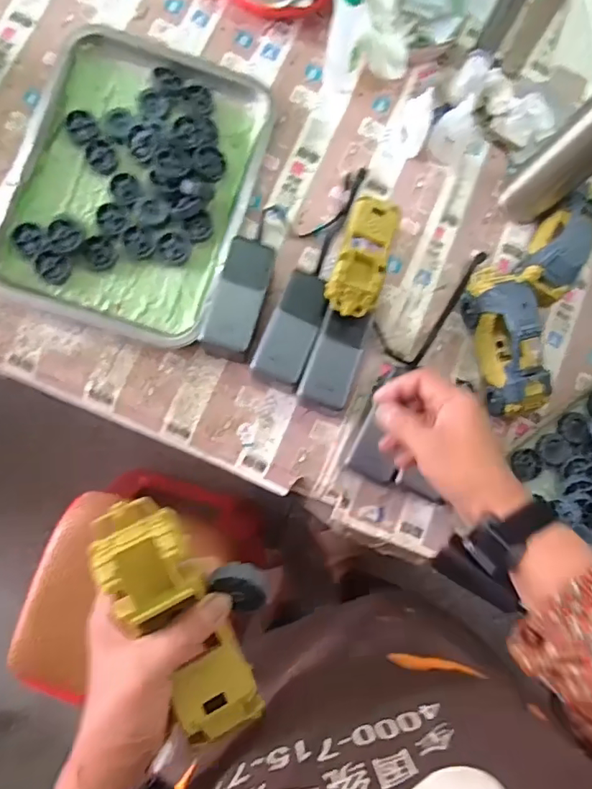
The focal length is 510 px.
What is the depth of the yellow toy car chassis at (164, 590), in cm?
32.3
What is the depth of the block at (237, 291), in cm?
58.1
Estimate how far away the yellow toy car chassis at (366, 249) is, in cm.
57.8
